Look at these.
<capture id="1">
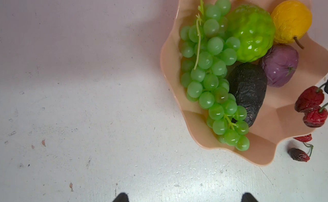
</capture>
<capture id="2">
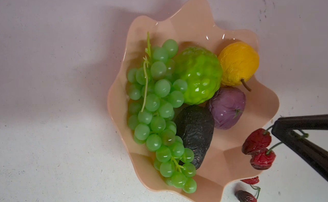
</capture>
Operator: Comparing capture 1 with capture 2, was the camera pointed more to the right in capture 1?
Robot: No.
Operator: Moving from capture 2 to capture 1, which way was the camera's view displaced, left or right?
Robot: Left.
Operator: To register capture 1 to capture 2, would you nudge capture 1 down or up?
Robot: Down.
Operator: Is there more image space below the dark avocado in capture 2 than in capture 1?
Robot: No.
